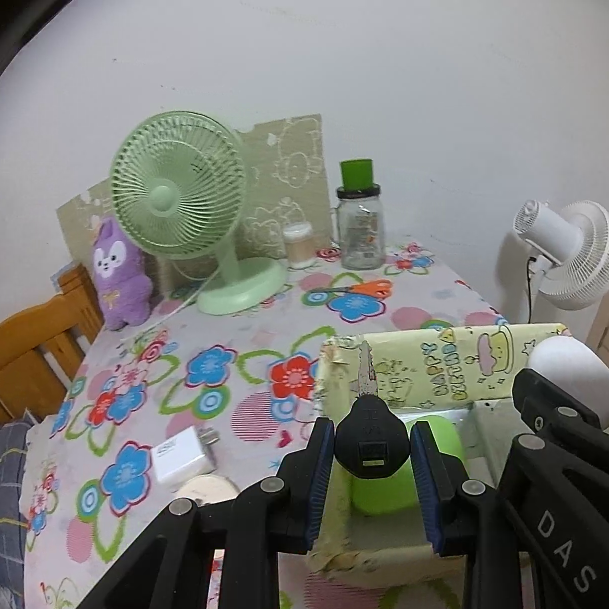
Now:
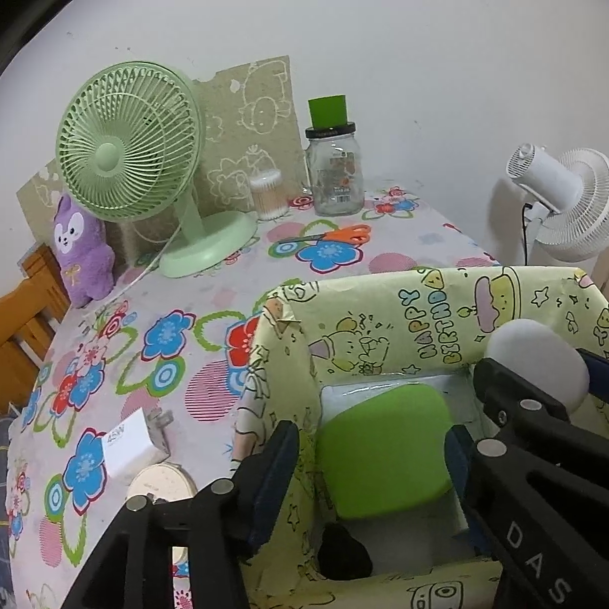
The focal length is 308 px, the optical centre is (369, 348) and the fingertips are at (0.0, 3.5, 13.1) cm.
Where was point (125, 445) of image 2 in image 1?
[176, 457]
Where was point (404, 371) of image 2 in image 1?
[421, 406]
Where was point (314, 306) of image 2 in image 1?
[357, 353]
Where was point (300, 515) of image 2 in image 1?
[345, 506]
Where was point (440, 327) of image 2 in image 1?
[451, 371]
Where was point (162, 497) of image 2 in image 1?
[209, 502]
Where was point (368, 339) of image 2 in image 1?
[396, 379]
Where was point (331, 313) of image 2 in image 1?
[370, 359]
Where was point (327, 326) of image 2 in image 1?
[366, 368]
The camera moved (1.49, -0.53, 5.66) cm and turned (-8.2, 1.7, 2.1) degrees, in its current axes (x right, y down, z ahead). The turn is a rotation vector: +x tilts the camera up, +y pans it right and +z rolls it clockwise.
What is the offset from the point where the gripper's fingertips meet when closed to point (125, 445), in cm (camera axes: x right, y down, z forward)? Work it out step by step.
In image 1: (176, 457)
Lens distortion: too large to triangulate
Estimated depth ≈ 17.9 cm
Right of the camera ≈ -19.4 cm
Down from the camera ≈ 7.7 cm
From the fingertips = (right, down, depth) - fingertips = (-19.4, 7.7, 17.9) - (0.0, 3.5, 13.1) = (-19.4, 4.2, 4.8) cm
Would the fingertips close on that exact spot? no
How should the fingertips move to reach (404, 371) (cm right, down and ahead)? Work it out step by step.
In image 1: (421, 406)
Lens distortion: too large to triangulate
Estimated depth ≈ 20.7 cm
Right of the camera = (x - centre x) * depth / focal length = (404 - 369) * 20.7 / 308 = 2.4 cm
Down from the camera = (y - centre y) * depth / focal length = (371 - 348) * 20.7 / 308 = 1.5 cm
From the fingertips = (right, down, depth) - fingertips = (2.4, 1.5, 20.7) - (0.0, 3.5, 13.1) = (2.4, -2.0, 7.6) cm
Would the fingertips close on that exact spot? no
